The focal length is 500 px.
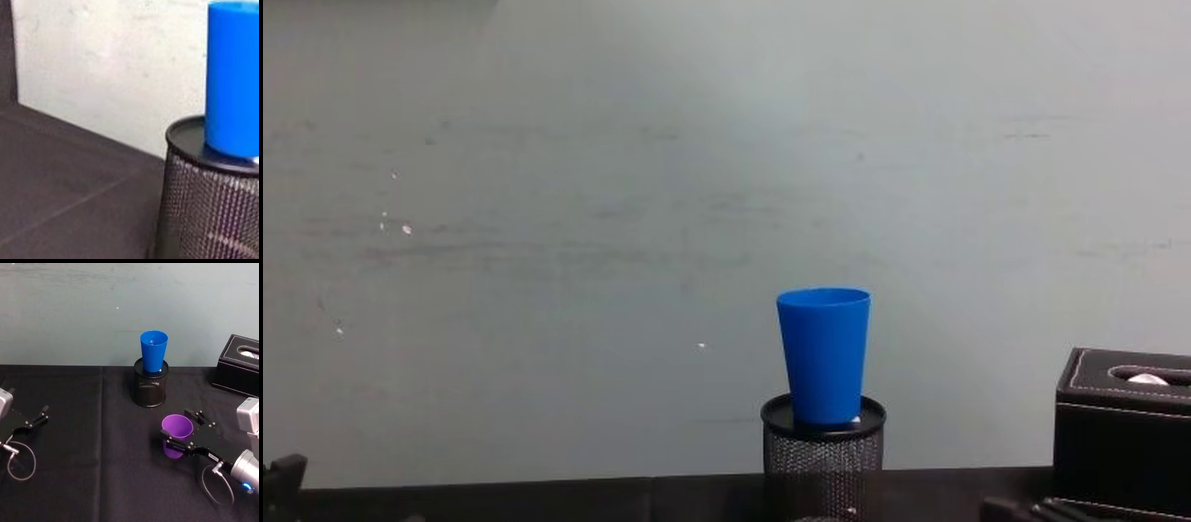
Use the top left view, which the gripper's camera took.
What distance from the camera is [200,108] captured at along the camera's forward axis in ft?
2.647

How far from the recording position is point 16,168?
467mm

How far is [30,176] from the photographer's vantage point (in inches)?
17.95

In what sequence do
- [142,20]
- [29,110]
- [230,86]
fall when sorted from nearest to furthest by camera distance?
[230,86] < [29,110] < [142,20]

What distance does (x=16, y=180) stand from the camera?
448mm

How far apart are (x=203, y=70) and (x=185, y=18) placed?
84mm

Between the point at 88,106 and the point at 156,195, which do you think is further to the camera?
the point at 88,106

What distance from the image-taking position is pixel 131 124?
909mm

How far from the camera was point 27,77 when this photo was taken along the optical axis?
106.9cm

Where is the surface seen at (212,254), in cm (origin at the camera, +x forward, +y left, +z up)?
(30.5, -4.9, -7.5)

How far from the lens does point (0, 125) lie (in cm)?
56.8

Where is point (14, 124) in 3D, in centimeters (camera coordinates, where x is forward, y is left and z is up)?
(57.2, 13.4, 0.6)

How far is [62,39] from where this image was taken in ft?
3.182

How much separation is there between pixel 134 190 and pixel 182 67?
39.6 cm

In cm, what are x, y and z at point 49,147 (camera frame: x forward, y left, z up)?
(52.3, 8.5, -1.9)

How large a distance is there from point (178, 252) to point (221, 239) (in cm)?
3.2

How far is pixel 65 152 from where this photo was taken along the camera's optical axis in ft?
1.693

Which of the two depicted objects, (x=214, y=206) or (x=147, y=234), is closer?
(x=214, y=206)

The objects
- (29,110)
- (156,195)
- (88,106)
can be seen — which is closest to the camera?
(156,195)

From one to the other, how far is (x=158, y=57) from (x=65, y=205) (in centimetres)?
46.9

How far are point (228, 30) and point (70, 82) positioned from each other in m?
0.732

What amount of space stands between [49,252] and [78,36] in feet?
2.124

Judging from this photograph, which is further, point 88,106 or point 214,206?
point 88,106
